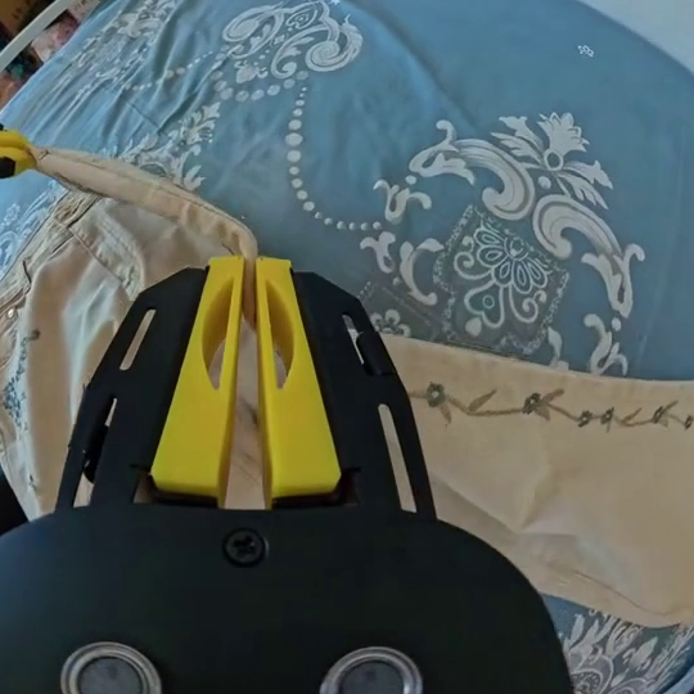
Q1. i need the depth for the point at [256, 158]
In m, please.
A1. approx. 0.355 m

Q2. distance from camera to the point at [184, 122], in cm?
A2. approx. 37.7 cm

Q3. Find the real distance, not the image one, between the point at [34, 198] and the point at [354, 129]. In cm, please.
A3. approx. 50.2 cm

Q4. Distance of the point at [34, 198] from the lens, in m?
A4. approx. 0.383 m

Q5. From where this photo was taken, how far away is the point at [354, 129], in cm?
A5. approx. 34.9 cm

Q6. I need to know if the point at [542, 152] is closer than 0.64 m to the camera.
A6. yes

